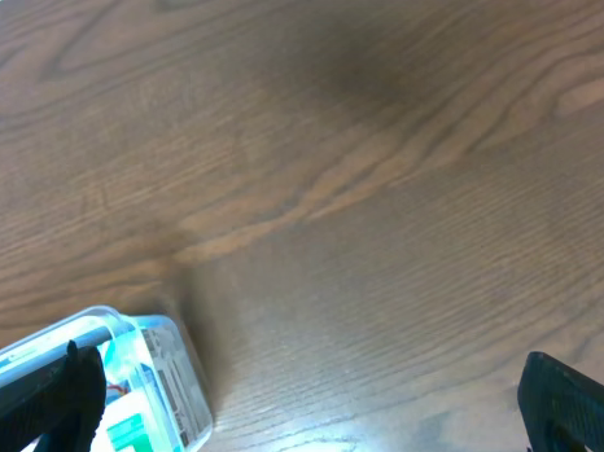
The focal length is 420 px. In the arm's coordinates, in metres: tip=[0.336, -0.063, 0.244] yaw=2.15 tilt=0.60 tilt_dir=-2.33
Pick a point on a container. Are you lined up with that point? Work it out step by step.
Container: at (154, 426)
Spot straight below the gripper: (362, 321)
Gap right in the picture ≈ -0.142 m
Gap up in the picture ≈ -0.071 m
Picture right, in the arm's axes = (cos(yaw), sin(yaw)) = (cos(2.15), sin(2.15)) = (-0.547, 0.837)
Picture up, in the arm's axes = (-sin(yaw), cos(yaw)) = (-0.837, -0.547)
Move = gap right * picture right + gap up * picture up = -0.142 * (-0.547, 0.837) + (-0.071) * (-0.837, -0.547) = (0.137, -0.080) m
Goal = tip + move = (0.336, -0.063) + (0.137, -0.080) = (0.473, -0.143) m
Length of the move = sqrt(0.137^2 + (-0.080)^2) = 0.159 m
Lined up (within 0.02 m)? 0.159 >= 0.02, so no
